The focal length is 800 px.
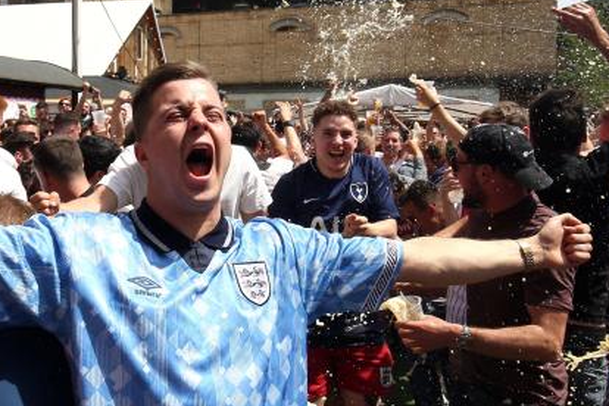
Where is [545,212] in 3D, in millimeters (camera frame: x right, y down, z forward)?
(1006, 41, 3426)

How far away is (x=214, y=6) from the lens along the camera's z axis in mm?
50168

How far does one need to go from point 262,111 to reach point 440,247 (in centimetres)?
753

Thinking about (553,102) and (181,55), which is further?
(181,55)

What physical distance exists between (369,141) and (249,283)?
5.57m

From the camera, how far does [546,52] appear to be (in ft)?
141

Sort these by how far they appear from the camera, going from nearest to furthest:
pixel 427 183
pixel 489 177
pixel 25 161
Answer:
pixel 489 177
pixel 427 183
pixel 25 161

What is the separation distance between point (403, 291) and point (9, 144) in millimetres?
5112

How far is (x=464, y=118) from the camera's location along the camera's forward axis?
21.0 meters

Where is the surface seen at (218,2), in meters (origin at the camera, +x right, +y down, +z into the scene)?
(-5.38, -12.41, 49.78)

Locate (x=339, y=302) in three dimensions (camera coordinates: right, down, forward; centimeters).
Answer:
(9, 28, 225)

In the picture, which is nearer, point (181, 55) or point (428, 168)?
point (428, 168)

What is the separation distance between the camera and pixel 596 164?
3792 millimetres

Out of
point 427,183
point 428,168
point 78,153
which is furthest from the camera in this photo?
point 428,168

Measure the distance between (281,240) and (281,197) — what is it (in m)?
3.00

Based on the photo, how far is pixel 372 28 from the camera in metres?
47.4

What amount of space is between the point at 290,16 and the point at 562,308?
43.6 m

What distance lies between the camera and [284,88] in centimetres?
4563

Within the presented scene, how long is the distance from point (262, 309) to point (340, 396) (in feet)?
10.1

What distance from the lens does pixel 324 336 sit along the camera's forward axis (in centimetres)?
472

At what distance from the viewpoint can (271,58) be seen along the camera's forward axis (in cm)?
4575

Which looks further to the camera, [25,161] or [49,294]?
[25,161]

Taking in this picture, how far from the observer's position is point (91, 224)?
6.16 feet
